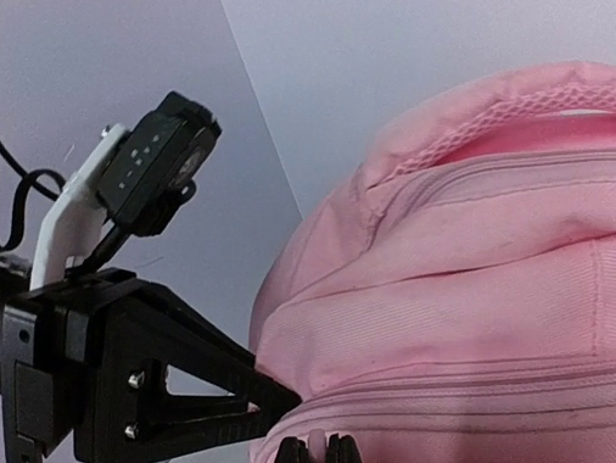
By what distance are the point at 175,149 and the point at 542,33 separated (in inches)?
20.69

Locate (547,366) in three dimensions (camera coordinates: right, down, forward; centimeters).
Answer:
(6.1, 3.5, 9.2)

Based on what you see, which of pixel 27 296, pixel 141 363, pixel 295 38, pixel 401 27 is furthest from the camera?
pixel 295 38

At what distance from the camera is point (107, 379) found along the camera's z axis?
0.415 feet

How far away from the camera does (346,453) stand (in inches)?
3.13

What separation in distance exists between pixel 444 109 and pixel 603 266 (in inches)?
2.67

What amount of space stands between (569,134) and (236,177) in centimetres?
66.1

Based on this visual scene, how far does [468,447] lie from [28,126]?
566mm

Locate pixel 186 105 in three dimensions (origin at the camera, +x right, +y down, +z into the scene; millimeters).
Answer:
(-44, -45, 143)

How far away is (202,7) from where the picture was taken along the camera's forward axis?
0.68m

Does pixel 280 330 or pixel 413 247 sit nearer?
pixel 413 247

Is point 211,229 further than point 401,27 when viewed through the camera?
Yes

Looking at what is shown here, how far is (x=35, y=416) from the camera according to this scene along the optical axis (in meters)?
0.10

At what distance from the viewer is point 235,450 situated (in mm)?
547

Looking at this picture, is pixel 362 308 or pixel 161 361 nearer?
pixel 362 308

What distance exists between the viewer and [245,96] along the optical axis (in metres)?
0.77

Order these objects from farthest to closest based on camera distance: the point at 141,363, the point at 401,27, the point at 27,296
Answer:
the point at 401,27 → the point at 141,363 → the point at 27,296

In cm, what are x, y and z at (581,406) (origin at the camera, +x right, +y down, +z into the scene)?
(6.7, 4.3, 8.2)

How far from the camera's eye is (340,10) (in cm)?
60.1

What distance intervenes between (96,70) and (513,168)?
0.59 metres

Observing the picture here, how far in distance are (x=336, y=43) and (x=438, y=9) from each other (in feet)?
0.60

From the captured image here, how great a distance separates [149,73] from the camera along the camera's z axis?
59.5 cm

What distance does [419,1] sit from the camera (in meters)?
0.53
